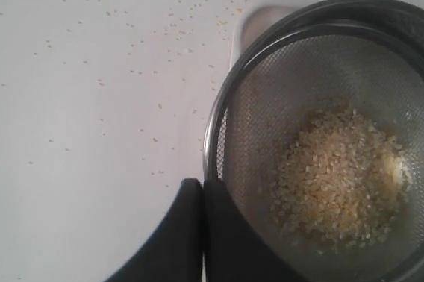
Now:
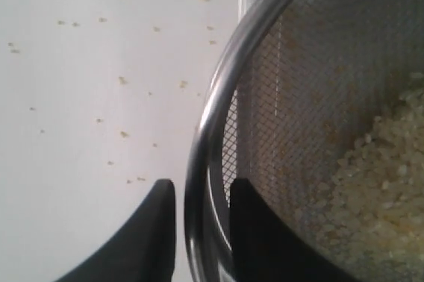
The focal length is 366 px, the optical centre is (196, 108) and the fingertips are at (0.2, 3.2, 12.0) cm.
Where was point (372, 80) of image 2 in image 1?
[298, 115]
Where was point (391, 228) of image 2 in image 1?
[313, 201]
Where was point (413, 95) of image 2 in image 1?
[318, 121]
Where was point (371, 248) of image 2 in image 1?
[303, 219]
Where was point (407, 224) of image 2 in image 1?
[321, 195]
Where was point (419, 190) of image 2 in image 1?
[325, 170]
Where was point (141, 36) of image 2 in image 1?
[174, 83]
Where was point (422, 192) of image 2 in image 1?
[326, 171]
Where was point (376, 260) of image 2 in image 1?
[307, 229]
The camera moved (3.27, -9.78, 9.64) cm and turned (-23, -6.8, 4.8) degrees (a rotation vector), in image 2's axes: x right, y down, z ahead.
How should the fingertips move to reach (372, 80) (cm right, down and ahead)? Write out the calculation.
Same point in image 1: (298, 115)
Lens distortion: small
Corrected for the turn = (298, 115) rotated by (23, 6.8, -4.8) degrees = (352, -55)
Parallax in y = -55 - 80 = -135 px
Pixels from centre = -55 - 108 = -163 px
Depth = (focal length * move down - pixels from centre * move ahead) / parallax = (366 * (-9.78) - (-163) * 9.64) / (-135) = (-3579.48 - (-1571.32)) / (-135) = -2008.16 / (-135) = 14.9 cm
Right of the camera = (x - centre x) * depth / focal length = (372 - 196) * 14.9 / 366 = 7.2 cm
Down from the camera = (y - centre y) * depth / focal length = (80 - 108) * 14.9 / 366 = -1.1 cm
From the fingertips = (right, down, depth) - fingertips = (7.2, -1.1, 14.9) - (0.2, 3.2, 12.0) = (7.0, -4.3, 2.9) cm
Would the fingertips close on that exact spot? no
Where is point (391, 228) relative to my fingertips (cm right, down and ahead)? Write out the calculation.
Same point in image 1: (313, 201)
Lens distortion: small
Corrected for the turn = (313, 201) rotated by (23, 6.8, -4.8) degrees = (363, 40)
Parallax in y = 40 - 228 = -188 px
Pixels from centre = 40 - 108 = -68 px
Depth = (focal length * move down - pixels from centre * move ahead) / parallax = (366 * (-9.78) - (-68) * 9.64) / (-188) = (-3579.48 - (-655.52)) / (-188) = -2923.96 / (-188) = 15.6 cm
Right of the camera ≈ 8.2 cm
Down from the camera ≈ 5.0 cm
From the fingertips = (right, down, depth) - fingertips = (8.2, 5.0, 15.6) - (0.2, 3.2, 12.0) = (8.0, 1.8, 3.6) cm
Would the fingertips close on that exact spot? no
